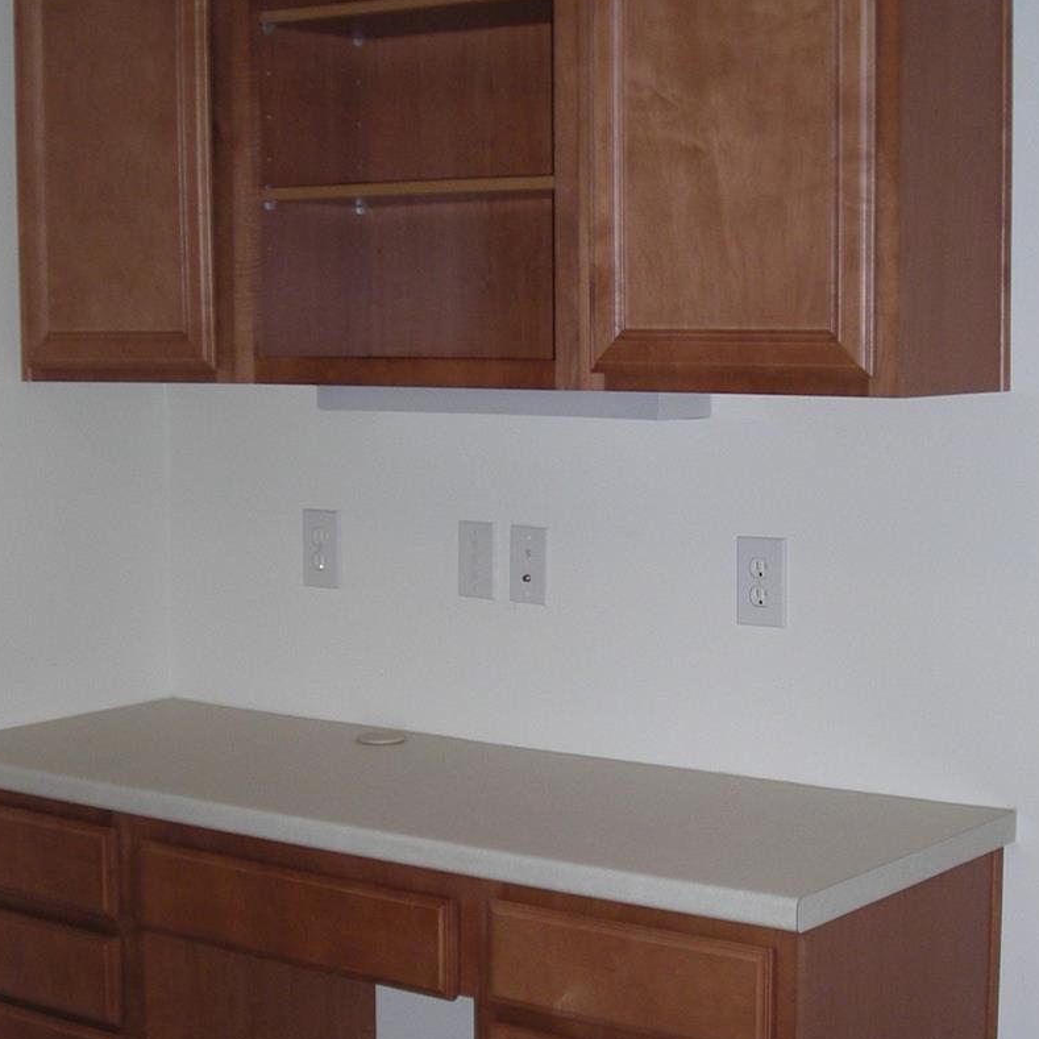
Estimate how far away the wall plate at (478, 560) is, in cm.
338.8
